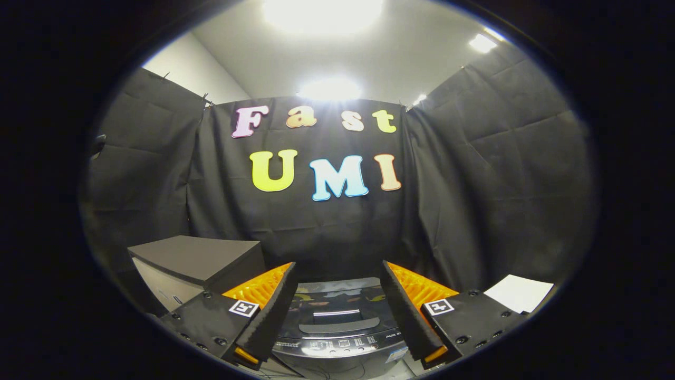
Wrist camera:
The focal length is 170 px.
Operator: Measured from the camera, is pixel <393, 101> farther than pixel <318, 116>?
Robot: yep
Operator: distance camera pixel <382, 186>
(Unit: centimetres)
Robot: 115.2
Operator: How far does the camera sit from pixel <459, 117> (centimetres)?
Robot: 82.0
